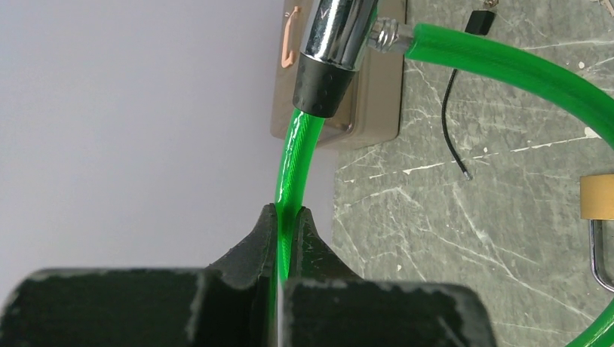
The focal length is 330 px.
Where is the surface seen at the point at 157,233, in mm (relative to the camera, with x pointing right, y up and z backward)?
(-319, -128, -689)

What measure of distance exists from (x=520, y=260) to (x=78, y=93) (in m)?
0.815

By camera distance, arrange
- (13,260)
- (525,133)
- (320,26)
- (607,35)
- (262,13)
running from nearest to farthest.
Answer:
(320,26) < (607,35) < (525,133) < (13,260) < (262,13)

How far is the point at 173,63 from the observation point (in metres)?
0.736

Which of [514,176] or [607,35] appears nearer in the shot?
[607,35]

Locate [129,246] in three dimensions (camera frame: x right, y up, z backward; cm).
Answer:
(-36.7, -15.0, -66.6)

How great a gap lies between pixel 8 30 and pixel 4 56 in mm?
53

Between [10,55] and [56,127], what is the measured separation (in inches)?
6.05

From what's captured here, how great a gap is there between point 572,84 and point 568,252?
0.325 meters

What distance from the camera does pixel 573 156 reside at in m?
0.361

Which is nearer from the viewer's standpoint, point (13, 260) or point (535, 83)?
point (535, 83)

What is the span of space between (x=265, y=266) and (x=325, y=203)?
2.559 ft

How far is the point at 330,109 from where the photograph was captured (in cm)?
11.9

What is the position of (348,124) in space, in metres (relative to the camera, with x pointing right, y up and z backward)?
(0.078, 0.092, -0.607)

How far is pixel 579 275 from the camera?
1.119ft

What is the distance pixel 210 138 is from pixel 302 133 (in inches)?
26.39

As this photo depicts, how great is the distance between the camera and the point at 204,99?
75.7 centimetres

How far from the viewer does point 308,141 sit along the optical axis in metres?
0.127

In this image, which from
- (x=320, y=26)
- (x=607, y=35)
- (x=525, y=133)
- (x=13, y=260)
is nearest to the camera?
(x=320, y=26)

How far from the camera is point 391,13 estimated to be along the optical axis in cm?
65.2

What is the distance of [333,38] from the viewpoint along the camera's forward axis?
105 mm

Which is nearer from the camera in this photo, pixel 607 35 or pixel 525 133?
pixel 607 35

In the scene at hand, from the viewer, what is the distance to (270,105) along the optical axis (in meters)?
0.822
